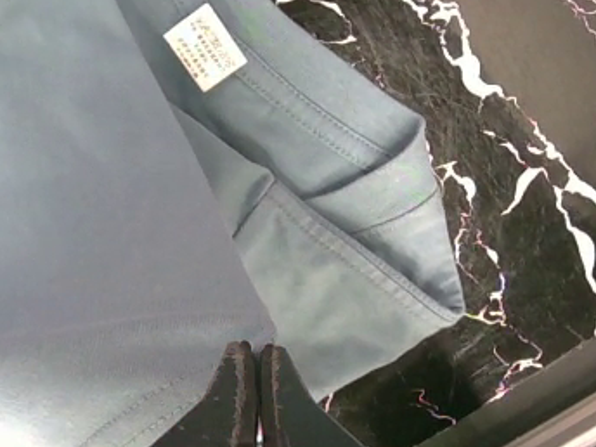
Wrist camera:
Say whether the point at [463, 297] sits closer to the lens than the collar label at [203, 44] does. No
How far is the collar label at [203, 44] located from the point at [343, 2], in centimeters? 5.5 centimeters
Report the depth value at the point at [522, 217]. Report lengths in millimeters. 288 millimeters
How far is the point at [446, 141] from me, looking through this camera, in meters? 0.276 meters
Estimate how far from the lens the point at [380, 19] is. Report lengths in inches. 10.3 inches
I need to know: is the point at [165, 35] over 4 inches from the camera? Yes
